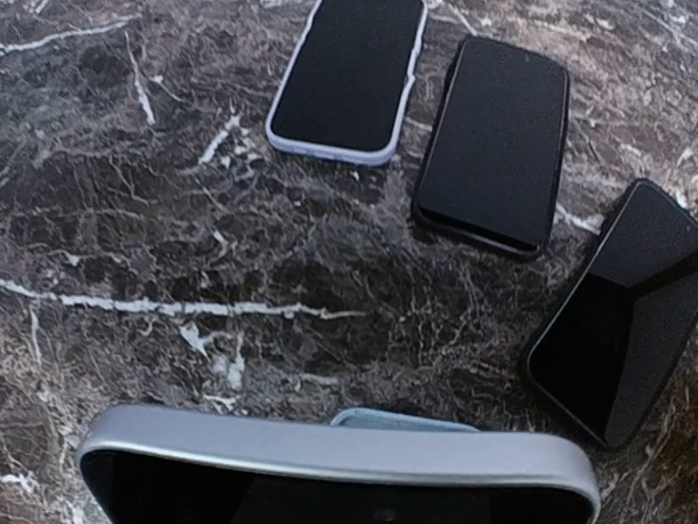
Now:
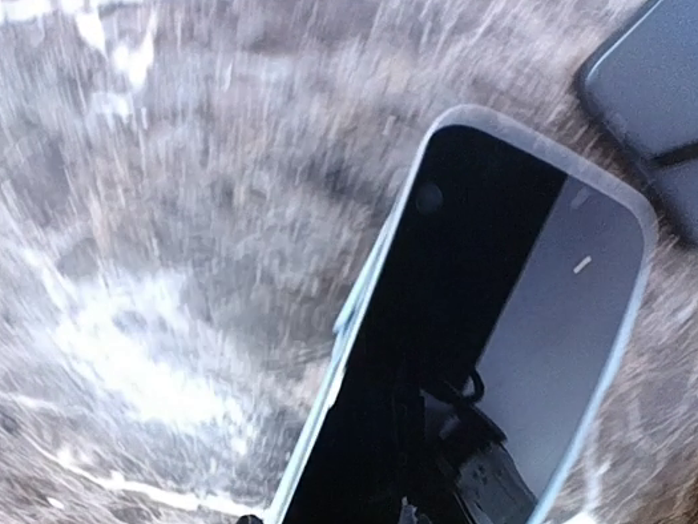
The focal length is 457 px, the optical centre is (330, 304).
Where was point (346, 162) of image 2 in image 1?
hidden
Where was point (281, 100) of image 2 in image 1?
[335, 409]
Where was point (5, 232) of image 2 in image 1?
hidden
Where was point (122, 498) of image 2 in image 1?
out of view
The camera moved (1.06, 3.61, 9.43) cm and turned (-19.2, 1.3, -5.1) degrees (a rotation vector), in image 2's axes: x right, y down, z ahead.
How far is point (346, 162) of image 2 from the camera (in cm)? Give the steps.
Same point in image 1: hidden, so can't triangulate
Depth ≈ 12.4 cm
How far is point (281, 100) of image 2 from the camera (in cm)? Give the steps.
Same point in image 1: (335, 409)
Lens distortion: too large to triangulate
Depth ≈ 12.4 cm
